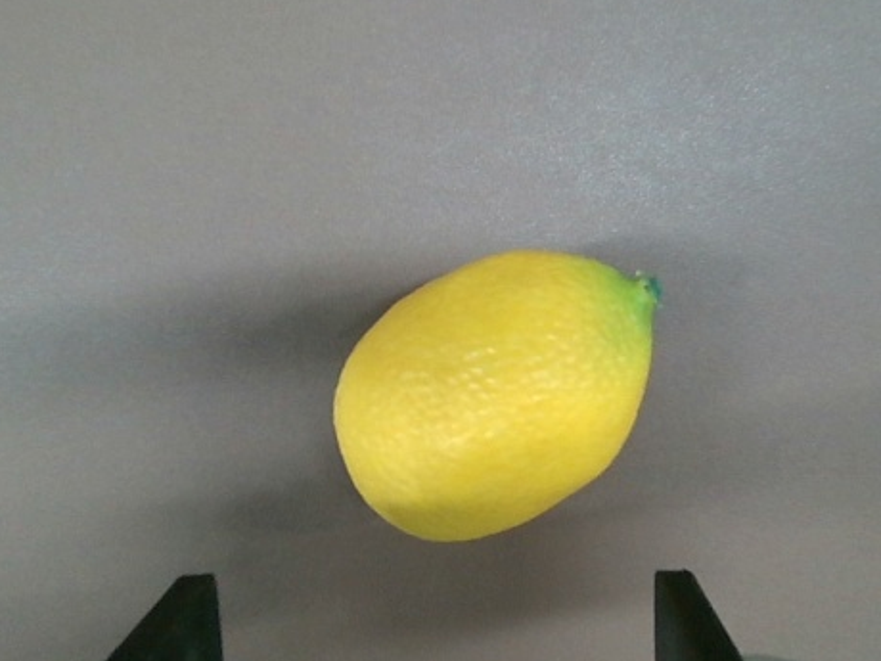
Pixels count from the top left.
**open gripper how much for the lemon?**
about 82 millimeters

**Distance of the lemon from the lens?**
about 157 millimeters

